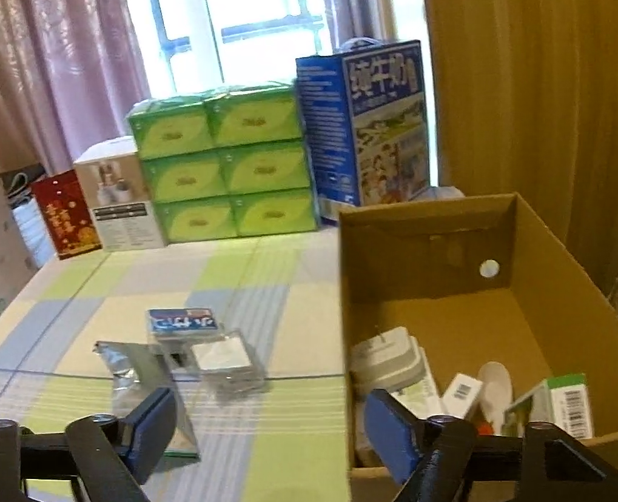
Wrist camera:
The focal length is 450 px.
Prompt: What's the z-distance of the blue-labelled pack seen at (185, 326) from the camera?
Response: about 49.5cm

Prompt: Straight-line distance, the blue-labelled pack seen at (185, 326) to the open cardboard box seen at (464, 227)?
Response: about 33.4cm

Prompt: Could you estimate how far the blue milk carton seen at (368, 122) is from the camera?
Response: about 65.3cm

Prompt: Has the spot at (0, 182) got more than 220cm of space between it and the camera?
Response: no

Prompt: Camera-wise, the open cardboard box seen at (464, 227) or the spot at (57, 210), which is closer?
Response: the open cardboard box seen at (464, 227)

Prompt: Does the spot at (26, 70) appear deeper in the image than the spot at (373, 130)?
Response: yes

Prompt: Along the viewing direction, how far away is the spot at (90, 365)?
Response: about 51.6cm

